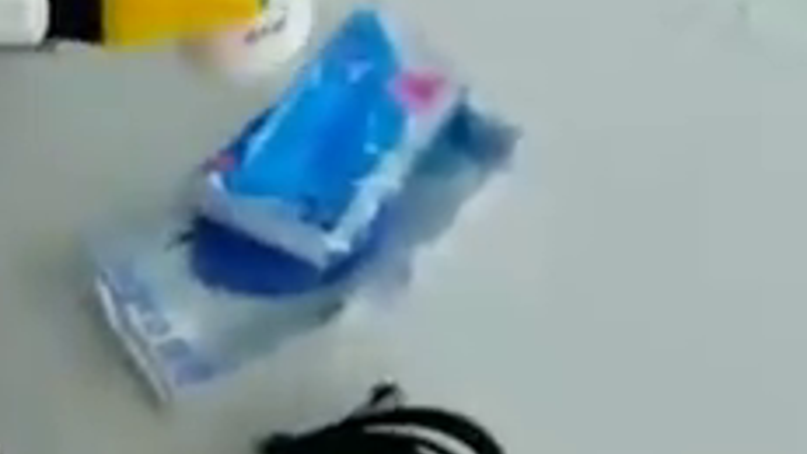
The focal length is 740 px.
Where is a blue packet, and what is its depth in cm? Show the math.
Pixel: (312, 172)
Edges: (280, 98), (389, 202)
Size in the image = sqrt((389 - 280)^2 + (202 - 98)^2) = 151 px
Physical size: about 7.2 cm
Depth = focal length * physical size / size in the image = 740 * 7.2 / 151 = 35.3 cm
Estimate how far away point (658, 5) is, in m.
0.50
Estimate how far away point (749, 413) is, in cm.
25.9
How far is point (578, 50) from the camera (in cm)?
46.4
